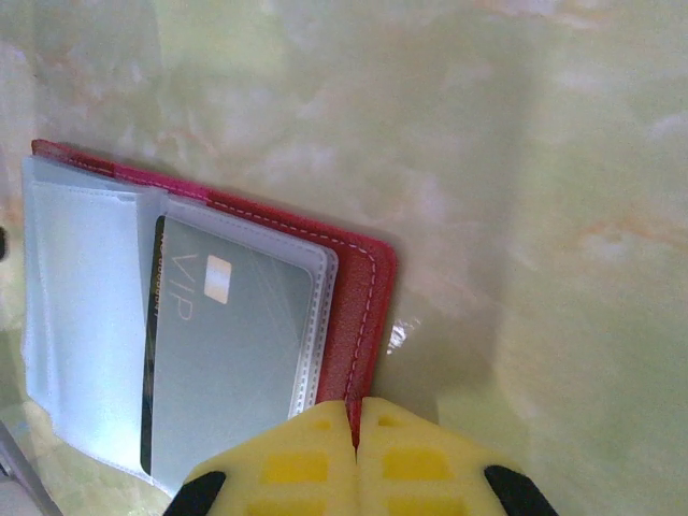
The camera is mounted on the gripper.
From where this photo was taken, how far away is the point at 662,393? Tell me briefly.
Its depth is about 6.8 centimeters.
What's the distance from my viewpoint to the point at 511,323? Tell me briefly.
7.9 centimeters or so.
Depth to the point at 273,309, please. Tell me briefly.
The camera is 9.8 centimeters from the point at 273,309.
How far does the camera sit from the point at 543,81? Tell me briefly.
About 7.1 centimeters.
